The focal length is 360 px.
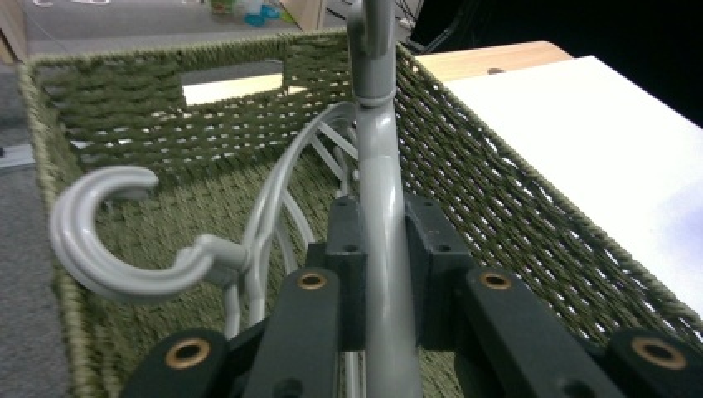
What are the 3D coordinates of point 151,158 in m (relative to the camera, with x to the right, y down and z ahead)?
(-0.157, -0.032, 0.281)

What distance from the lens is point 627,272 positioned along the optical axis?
201mm

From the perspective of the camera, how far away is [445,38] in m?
1.534

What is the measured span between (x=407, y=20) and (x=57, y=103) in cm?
196.0

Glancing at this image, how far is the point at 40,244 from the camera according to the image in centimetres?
92.8

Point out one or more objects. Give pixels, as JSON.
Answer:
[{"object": "hanger", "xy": [382, 224]}]

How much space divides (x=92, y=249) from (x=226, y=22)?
184.4cm

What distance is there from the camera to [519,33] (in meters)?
1.320

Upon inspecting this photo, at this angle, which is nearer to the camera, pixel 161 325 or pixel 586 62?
pixel 161 325

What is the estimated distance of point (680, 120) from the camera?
603mm

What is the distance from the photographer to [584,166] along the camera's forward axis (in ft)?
1.520

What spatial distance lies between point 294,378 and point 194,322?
22.0 cm

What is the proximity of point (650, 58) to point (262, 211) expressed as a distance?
1.221 m

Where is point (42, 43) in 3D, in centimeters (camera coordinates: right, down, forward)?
(-116.0, -58.1, 133.9)

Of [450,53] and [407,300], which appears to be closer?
[407,300]

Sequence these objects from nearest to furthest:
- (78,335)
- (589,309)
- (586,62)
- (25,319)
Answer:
(78,335) → (589,309) → (586,62) → (25,319)

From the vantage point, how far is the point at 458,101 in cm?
26.5

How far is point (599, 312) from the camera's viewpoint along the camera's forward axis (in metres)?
0.221
